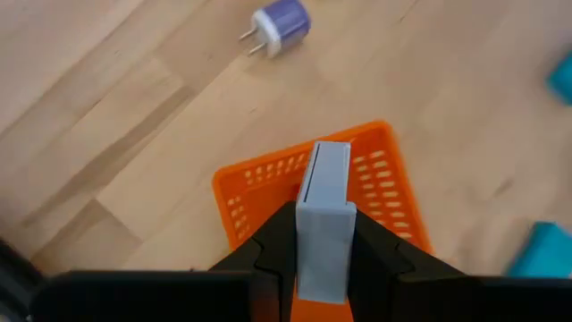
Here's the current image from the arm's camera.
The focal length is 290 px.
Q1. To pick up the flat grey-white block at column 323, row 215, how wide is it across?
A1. 1.6 centimetres

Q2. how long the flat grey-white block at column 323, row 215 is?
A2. 5.7 centimetres

